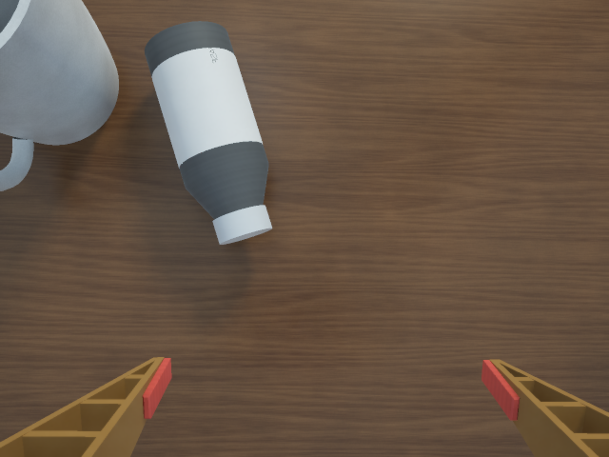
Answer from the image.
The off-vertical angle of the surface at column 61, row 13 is 1°.
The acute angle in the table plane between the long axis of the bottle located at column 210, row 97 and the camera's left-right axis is 72°.
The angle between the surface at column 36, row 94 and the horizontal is 88°.
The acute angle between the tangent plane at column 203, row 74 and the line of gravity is 79°.
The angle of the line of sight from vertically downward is 5°.
